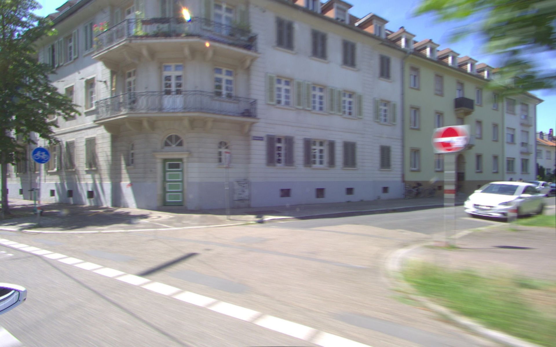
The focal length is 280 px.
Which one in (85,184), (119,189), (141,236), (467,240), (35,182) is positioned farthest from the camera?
(35,182)

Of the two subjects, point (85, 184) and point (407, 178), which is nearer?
point (85, 184)

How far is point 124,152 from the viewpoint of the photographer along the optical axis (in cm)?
1532

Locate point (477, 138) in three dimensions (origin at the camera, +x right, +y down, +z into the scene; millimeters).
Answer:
(19717, -3810, 28192)

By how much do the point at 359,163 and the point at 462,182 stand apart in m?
14.4

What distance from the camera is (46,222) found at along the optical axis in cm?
1106

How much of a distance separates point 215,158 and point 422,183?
1778 centimetres

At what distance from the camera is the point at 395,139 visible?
21884 millimetres

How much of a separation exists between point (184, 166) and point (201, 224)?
4.34m

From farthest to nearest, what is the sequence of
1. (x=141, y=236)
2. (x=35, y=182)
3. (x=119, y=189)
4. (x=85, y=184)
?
(x=35, y=182) > (x=85, y=184) > (x=119, y=189) > (x=141, y=236)

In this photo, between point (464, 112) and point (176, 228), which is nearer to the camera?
point (176, 228)

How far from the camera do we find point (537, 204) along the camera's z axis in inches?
472

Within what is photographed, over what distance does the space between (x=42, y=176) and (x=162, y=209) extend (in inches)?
516

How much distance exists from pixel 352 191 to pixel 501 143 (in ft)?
75.4

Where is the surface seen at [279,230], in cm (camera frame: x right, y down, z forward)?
(3, 163, 926)

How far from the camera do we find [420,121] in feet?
77.3

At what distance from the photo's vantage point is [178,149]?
14.2 metres

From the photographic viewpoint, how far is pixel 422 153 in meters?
23.7

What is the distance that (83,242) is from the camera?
752cm

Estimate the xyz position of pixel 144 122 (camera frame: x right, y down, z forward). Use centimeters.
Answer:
(-651, -262, 1376)

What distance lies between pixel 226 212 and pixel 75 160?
11.3m

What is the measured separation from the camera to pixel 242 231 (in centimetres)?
934

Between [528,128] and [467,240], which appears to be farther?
[528,128]
